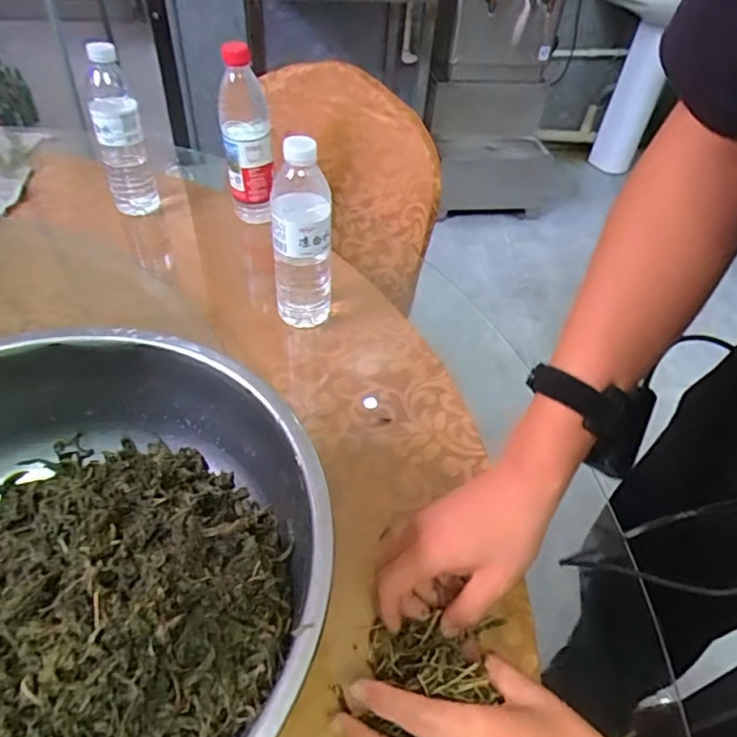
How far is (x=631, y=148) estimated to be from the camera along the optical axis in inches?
95.82

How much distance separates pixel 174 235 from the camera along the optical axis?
0.817 m

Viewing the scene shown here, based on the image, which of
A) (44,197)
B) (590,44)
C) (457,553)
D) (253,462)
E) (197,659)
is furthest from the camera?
(590,44)

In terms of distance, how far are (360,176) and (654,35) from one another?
1.870 metres

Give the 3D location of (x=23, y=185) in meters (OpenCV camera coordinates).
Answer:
(-0.530, -0.282, 0.853)

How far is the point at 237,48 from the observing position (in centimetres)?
64.3

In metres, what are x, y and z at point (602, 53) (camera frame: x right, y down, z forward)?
(0.960, -1.293, 2.281)

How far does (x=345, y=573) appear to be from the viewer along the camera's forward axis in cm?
46.0

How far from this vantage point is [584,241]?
199.7 cm

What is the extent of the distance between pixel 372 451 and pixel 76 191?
654 mm

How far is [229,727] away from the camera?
31.2 cm

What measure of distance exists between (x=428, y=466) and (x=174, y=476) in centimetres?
23.7

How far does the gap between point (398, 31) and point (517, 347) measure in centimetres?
116.6

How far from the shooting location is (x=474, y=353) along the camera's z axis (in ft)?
5.732

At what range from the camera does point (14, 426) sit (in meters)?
0.455

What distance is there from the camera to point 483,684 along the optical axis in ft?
1.214

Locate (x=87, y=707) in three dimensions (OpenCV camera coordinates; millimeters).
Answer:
(-149, 180, 295)

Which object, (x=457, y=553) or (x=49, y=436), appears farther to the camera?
(x=49, y=436)

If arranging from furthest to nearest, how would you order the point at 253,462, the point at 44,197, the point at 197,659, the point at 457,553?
the point at 44,197 > the point at 253,462 > the point at 457,553 > the point at 197,659

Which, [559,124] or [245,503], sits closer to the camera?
[245,503]

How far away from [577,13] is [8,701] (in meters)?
2.509

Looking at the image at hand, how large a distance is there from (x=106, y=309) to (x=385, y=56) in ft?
5.496
